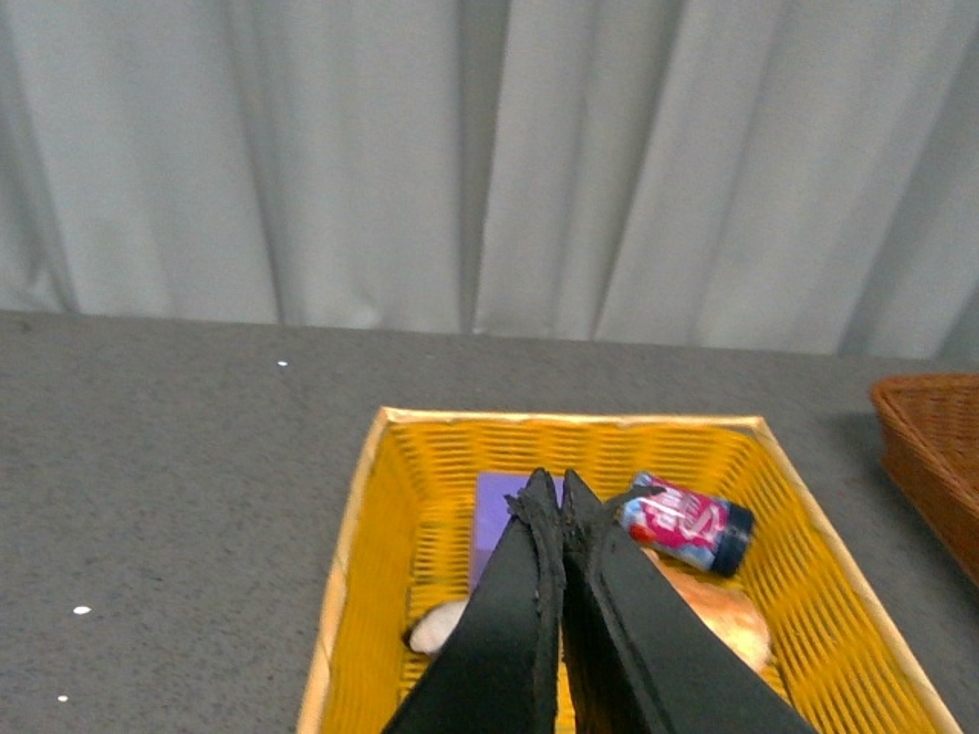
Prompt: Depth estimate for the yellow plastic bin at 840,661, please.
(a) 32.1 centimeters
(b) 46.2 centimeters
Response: a

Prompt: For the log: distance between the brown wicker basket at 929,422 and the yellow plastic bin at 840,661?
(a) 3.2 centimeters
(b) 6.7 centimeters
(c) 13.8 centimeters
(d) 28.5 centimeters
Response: d

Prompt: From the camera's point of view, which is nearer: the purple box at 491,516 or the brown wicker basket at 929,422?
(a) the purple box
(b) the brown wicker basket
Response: a

